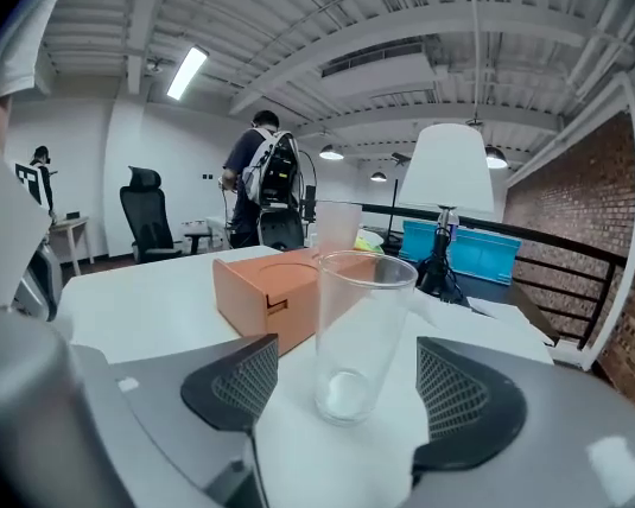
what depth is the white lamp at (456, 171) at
As far as I can tell, the white lamp at (456, 171) is 24.6 cm from the camera.
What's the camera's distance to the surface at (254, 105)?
The surface at (254, 105) lies at roughly 298.8 cm from the camera.
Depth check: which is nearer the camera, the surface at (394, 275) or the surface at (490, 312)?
Comparing how far the surface at (394, 275) and the surface at (490, 312) are from the camera, the nearer is the surface at (394, 275).
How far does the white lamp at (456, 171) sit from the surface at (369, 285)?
In the real scene, the surface at (369, 285) and the white lamp at (456, 171) are separated by 32.1 cm, point to point.
